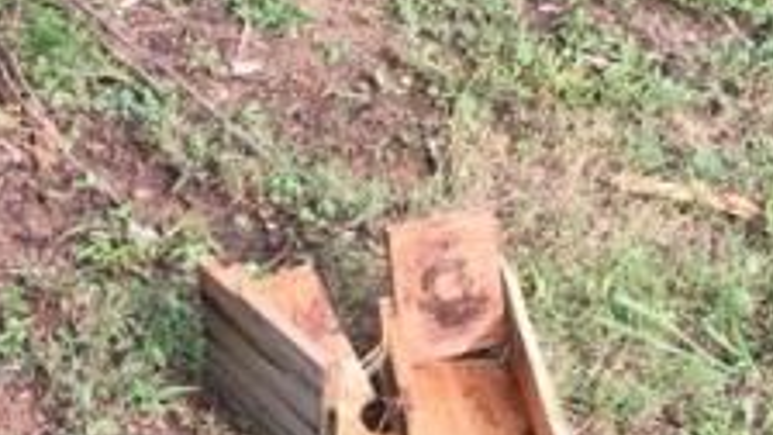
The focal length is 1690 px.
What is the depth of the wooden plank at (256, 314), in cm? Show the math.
Edges: (208, 258), (321, 370)
Physical size ≈ 26.7 cm
Size in pixels = √((321 − 208)² + (370 − 258)²) = 159 px
Distance = focal length × physical size / size in pixels = 1690 × 26.7 / 159 = 283.8 cm
